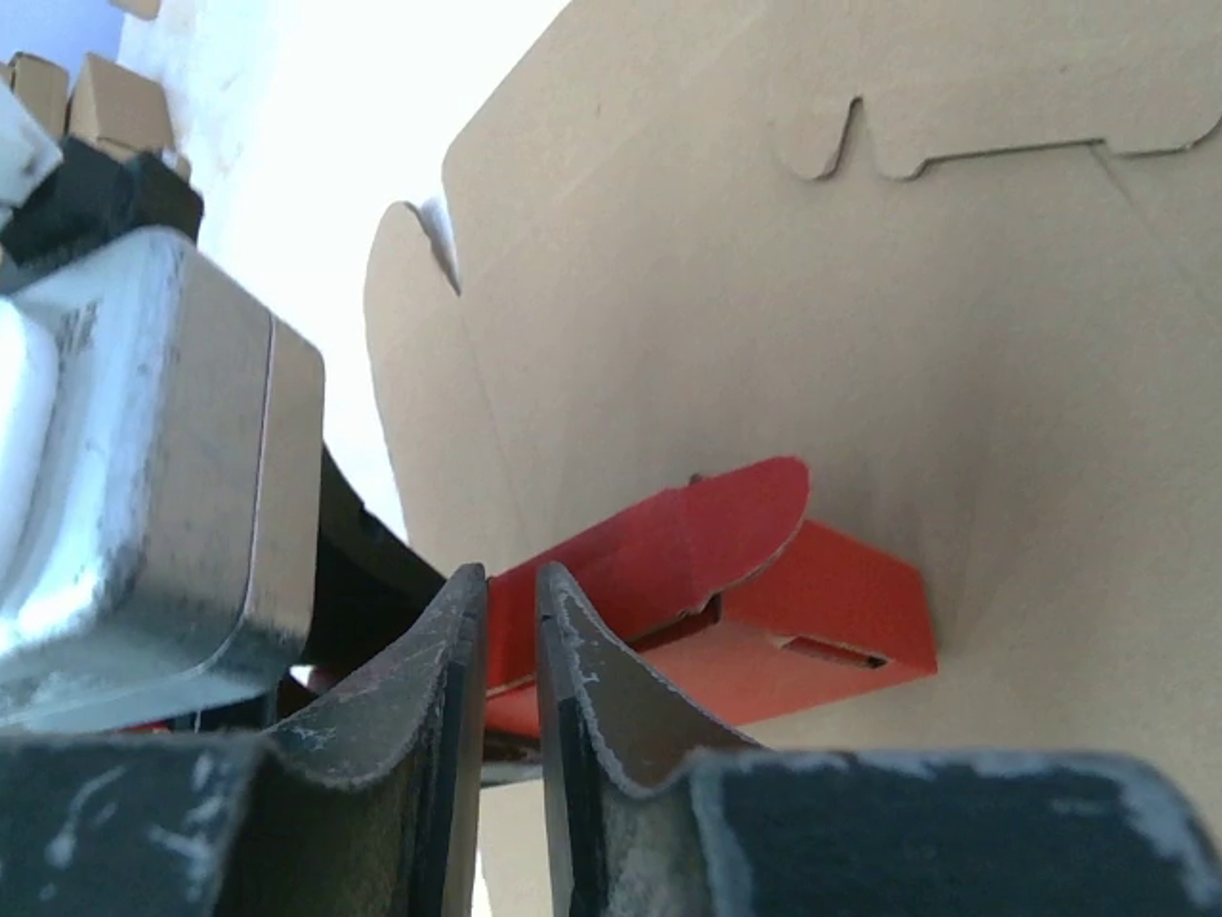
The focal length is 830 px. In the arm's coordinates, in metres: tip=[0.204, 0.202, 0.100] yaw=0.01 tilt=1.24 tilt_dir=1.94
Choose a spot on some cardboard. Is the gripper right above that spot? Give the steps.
Cardboard: at (913, 243)
Where the gripper would land: (513, 578)
Offset right in the image ≈ 0.045 m
Offset up in the image ≈ 0.083 m
Image right, in the arm's axes = (cos(yaw), sin(yaw)) = (cos(0.01), sin(0.01)) = (1.000, 0.010)
Image up, in the arm's axes = (-sin(yaw), cos(yaw)) = (-0.010, 1.000)
Move = offset right × image right + offset up × image up = 0.045 × (1.000, 0.010) + 0.083 × (-0.010, 1.000) = (0.044, 0.083) m
New position = tip + move = (0.204, 0.202) + (0.044, 0.083) = (0.248, 0.285) m
Length of the move = √(0.044² + 0.083²) = 0.094 m
Lined up (within 0.02 m)? 0.094 ≥ 0.02, so no
